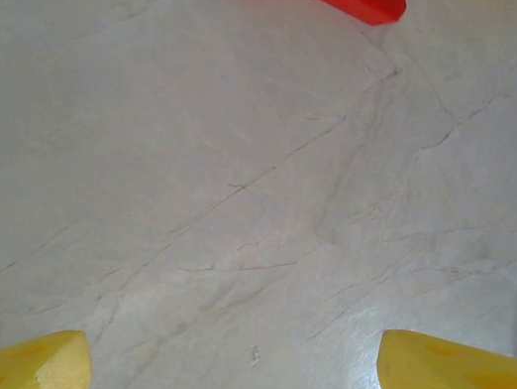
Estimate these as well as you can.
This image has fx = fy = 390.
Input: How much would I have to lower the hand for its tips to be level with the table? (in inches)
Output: approx. 3.1 inches
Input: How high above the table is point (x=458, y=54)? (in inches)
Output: approx. 0.0 inches
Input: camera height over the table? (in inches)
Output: approx. 6.0 inches
